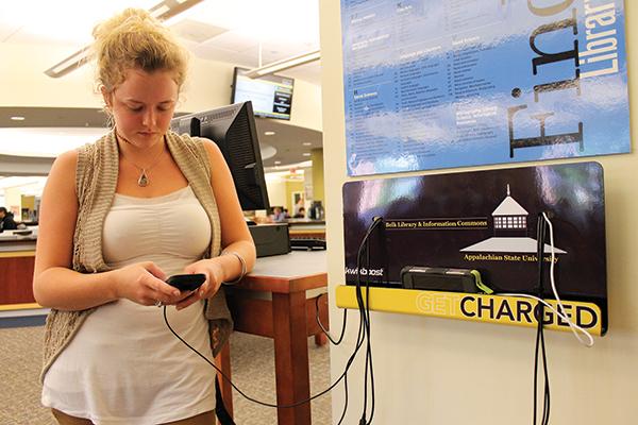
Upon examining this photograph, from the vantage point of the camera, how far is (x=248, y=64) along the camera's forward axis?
675 cm

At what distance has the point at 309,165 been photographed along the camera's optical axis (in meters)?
15.7

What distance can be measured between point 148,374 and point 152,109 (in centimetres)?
56

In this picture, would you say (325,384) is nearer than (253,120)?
No

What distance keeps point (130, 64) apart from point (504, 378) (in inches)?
36.9

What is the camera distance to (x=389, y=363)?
1004 millimetres

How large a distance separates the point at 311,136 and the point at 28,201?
39.8 feet

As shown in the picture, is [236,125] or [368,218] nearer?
[368,218]

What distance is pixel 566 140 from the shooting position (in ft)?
2.49

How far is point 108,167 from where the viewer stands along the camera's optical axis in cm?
106

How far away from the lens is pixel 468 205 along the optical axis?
2.69 feet

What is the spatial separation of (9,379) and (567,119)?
132 inches

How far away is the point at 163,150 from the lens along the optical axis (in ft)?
3.81

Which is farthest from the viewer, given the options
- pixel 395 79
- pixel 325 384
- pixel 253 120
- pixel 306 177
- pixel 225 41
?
pixel 306 177

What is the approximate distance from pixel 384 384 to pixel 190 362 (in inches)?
16.4

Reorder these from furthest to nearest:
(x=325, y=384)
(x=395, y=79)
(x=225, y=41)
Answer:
(x=225, y=41) > (x=325, y=384) > (x=395, y=79)

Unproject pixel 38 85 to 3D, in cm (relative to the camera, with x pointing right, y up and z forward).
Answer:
(-335, 152, 583)

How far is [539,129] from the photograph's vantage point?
30.9 inches

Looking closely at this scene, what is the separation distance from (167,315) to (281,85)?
6.36m

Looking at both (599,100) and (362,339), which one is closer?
(599,100)

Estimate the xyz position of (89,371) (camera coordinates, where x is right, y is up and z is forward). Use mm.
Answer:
(-467, -324, 994)

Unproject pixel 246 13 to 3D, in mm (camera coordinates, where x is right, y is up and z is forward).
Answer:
(-741, 2029, 4965)

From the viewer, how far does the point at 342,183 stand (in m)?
1.03
